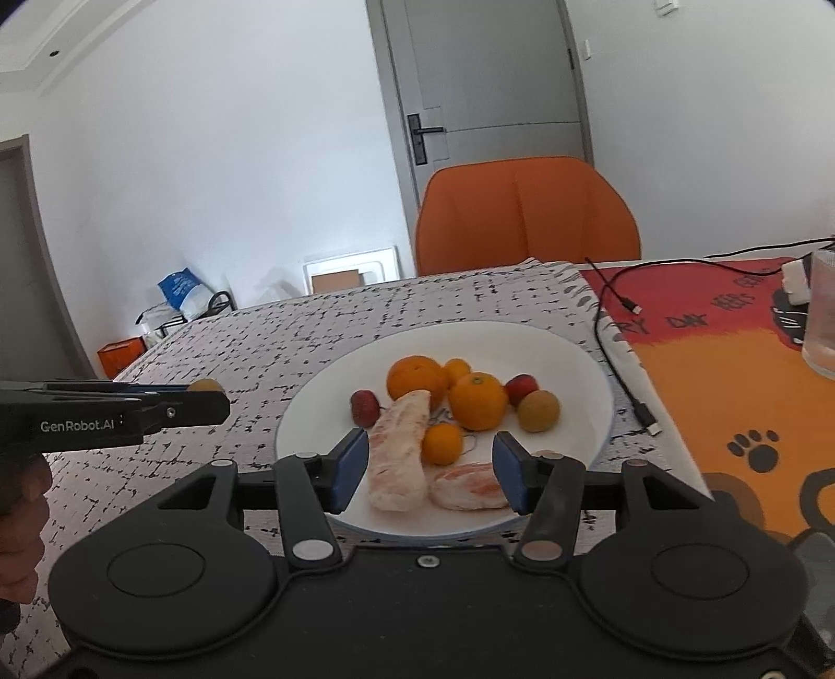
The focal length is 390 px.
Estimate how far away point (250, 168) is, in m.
1.60
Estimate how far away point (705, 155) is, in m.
0.71
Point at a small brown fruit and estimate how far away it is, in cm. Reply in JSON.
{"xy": [537, 411], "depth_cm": 22.6}
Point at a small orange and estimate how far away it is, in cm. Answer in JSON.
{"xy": [479, 401], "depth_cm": 23.4}
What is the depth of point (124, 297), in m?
1.91
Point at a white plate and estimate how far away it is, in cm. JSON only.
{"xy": [502, 350], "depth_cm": 29.2}
